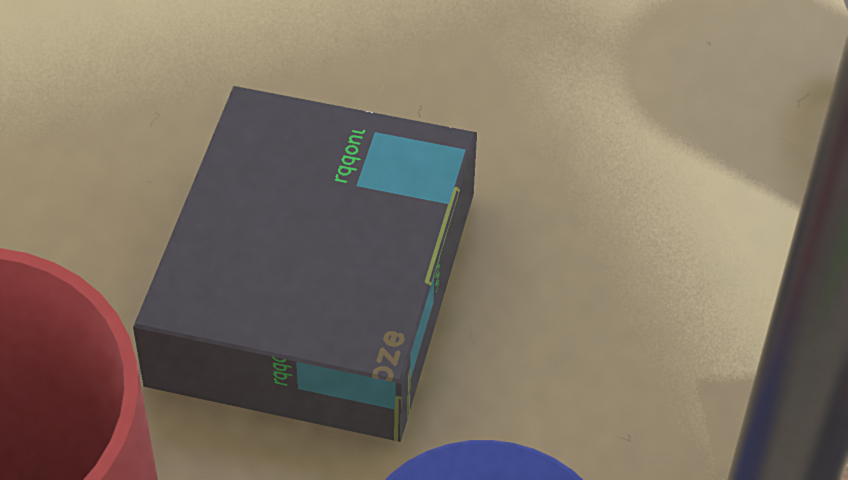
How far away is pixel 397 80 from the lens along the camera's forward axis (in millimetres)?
616

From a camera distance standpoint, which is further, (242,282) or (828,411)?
(242,282)

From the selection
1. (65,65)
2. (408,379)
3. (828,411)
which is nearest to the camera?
(828,411)

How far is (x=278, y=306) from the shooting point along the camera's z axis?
0.521 meters

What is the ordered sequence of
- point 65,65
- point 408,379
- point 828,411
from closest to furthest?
1. point 828,411
2. point 408,379
3. point 65,65

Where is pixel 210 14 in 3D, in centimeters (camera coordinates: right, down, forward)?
(-7.1, -7.5, 63.3)

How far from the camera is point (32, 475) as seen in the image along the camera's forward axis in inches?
20.07

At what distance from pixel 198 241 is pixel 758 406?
0.235 meters

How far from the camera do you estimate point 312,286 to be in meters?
0.526

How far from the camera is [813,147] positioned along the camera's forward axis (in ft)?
1.972

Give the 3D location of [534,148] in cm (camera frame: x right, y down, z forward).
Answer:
(3.5, -2.9, 59.9)

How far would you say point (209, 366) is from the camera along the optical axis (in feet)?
1.717

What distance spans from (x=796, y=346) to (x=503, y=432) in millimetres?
225

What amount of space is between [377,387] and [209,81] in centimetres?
14.9

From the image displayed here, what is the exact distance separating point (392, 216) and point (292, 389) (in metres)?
0.058

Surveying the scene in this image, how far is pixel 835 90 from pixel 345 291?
0.264 metres

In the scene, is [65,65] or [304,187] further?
[65,65]

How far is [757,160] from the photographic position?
0.597m

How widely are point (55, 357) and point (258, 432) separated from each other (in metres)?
0.086

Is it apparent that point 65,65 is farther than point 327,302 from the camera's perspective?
Yes

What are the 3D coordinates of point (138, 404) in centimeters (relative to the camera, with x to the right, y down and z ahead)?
(-6.2, 3.6, 41.4)

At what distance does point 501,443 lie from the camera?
1.360 feet

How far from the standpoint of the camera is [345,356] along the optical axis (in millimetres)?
511
